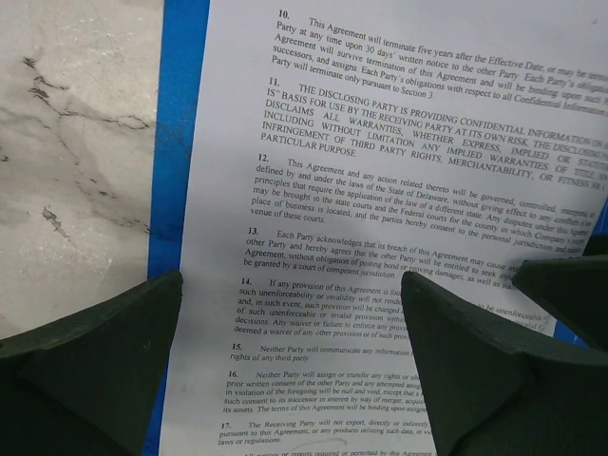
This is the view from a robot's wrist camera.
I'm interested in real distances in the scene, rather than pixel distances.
**Question:** Can you measure pixel (x=568, y=242) to pixel (x=109, y=80)?
**Answer:** 216 mm

**Question:** Depth reading at pixel (x=473, y=206)?
**Answer:** 171 mm

**Question:** closer one? pixel (x=16, y=416) / pixel (x=568, y=242)
**Answer:** Pixel (x=16, y=416)

**Question:** Tell me the distance between the camera and pixel (x=109, y=80).
**Answer:** 133 mm

**Question:** Based on this photo, what's the distance between pixel (x=473, y=206) and pixel (x=16, y=416)?
**Answer:** 172 mm

**Question:** distance camera pixel (x=136, y=28)
**Answer:** 133 mm

**Question:** Depth to pixel (x=242, y=302), please.
**Answer:** 159 mm

